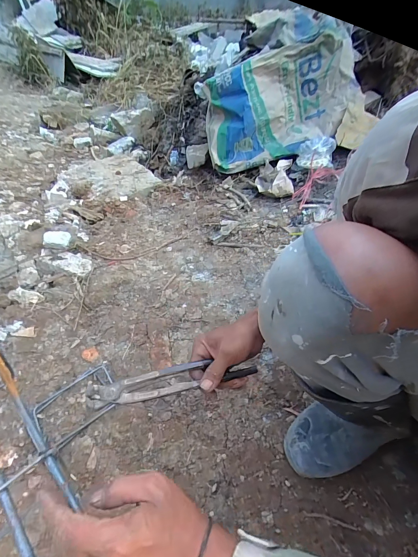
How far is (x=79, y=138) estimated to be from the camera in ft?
5.361

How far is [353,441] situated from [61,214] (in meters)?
1.067

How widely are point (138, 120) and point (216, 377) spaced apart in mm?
1663

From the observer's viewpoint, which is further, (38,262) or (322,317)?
(38,262)

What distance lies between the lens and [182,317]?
691 millimetres

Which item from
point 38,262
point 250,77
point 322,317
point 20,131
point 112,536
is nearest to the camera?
point 322,317

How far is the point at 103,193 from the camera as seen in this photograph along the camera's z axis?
3.746ft

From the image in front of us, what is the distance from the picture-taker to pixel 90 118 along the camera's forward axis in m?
1.860

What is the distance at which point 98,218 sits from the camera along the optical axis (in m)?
1.030

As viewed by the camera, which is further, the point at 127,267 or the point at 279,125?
the point at 279,125

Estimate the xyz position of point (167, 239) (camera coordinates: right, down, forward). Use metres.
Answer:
(-0.132, -0.123, 0.933)

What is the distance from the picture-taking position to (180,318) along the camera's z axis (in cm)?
68.8

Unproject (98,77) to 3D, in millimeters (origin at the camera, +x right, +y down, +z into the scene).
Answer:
(-871, -1578, 2304)

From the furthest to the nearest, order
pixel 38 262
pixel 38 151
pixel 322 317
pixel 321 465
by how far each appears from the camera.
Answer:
pixel 38 151 > pixel 38 262 > pixel 321 465 > pixel 322 317

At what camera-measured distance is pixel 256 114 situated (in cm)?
112.2

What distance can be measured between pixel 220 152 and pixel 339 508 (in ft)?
3.739

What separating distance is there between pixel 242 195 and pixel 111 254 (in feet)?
1.714

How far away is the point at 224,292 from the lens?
2.445 feet

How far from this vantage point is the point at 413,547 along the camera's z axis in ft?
1.462

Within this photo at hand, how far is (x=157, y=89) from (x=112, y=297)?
2.042 meters

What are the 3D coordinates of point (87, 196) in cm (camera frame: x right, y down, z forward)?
(-46.3, -31.2, 111.5)

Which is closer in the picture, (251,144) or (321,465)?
(321,465)

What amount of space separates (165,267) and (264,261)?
278 millimetres
